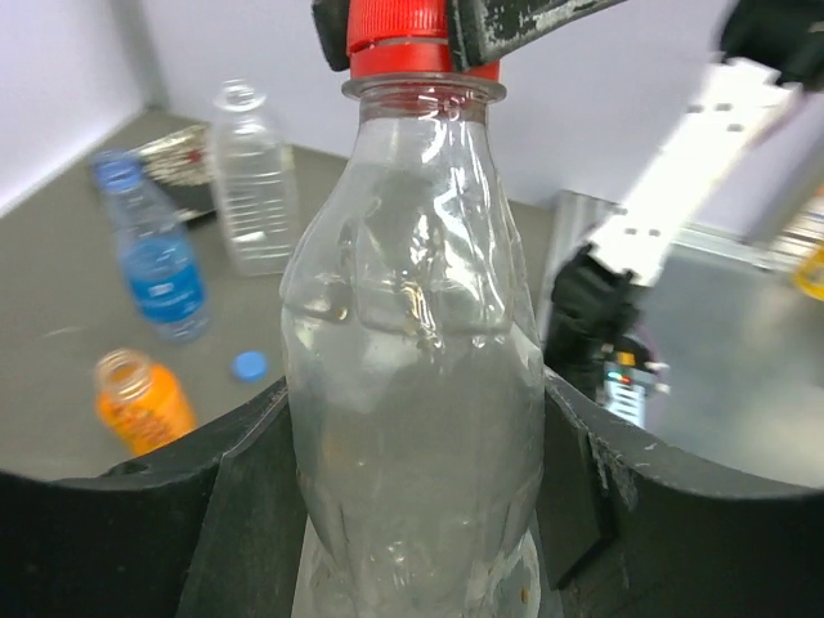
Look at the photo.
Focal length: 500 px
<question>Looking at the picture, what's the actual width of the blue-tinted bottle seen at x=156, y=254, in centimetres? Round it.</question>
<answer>My estimate is 6 centimetres.</answer>
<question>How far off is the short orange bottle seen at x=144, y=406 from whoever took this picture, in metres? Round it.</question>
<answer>It's 0.41 metres away.</answer>
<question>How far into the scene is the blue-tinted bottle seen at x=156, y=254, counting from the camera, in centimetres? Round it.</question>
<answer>The blue-tinted bottle seen at x=156, y=254 sits about 46 centimetres away.</answer>
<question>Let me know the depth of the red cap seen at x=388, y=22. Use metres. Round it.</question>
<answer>0.09 metres from the camera.</answer>
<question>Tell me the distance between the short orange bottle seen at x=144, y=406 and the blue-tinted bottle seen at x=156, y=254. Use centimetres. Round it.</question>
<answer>Just about 14 centimetres.</answer>
